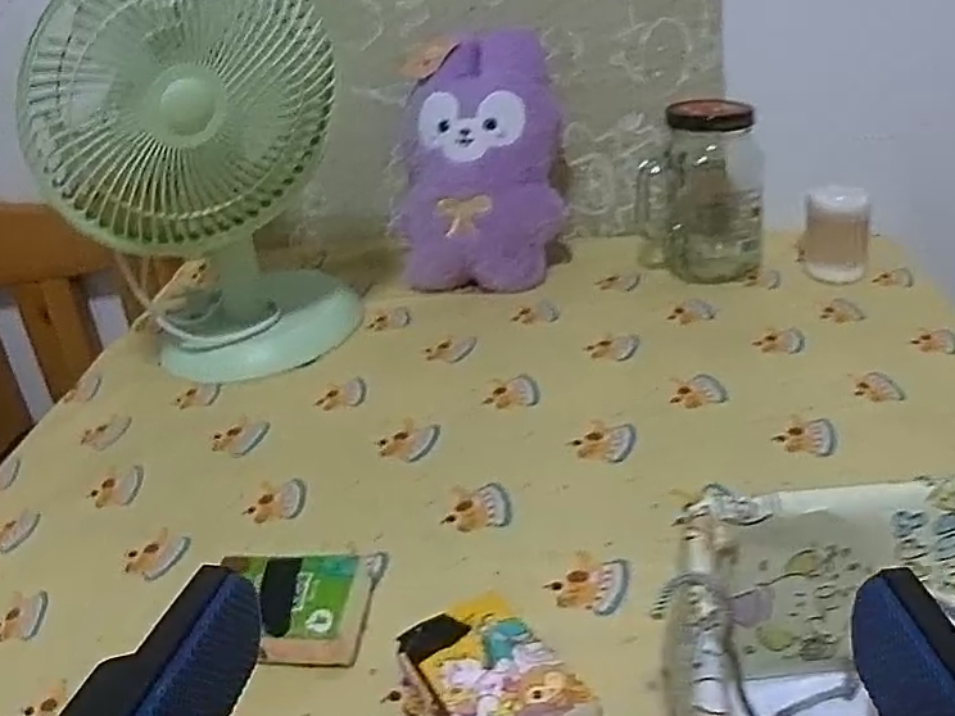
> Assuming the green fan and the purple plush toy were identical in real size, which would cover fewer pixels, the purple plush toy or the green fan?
the purple plush toy
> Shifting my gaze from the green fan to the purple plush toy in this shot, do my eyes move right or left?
right
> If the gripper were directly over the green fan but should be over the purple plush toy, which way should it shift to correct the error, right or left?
right
